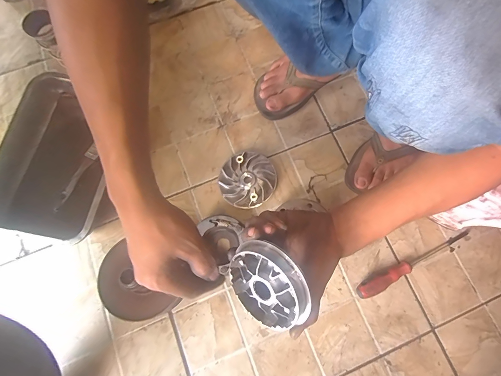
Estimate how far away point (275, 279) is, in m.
0.292
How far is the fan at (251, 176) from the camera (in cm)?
53.7
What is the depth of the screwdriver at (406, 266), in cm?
48.9
